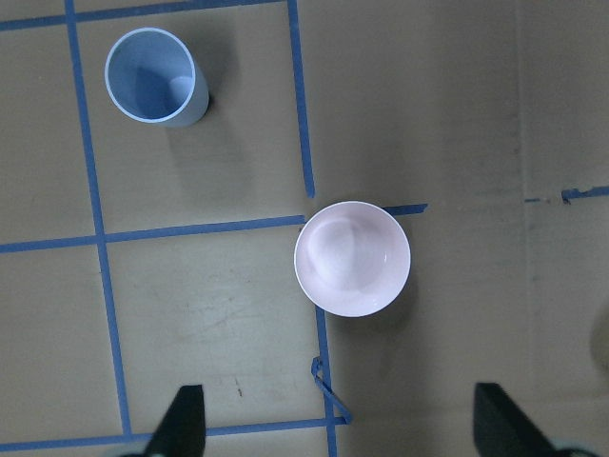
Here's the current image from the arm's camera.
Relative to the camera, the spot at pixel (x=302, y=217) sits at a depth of 19.3 inches.
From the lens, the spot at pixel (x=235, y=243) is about 19.5 inches away.
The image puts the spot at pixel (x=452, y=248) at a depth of 19.4 inches.
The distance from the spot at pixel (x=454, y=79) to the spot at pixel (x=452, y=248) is 7.3 inches.
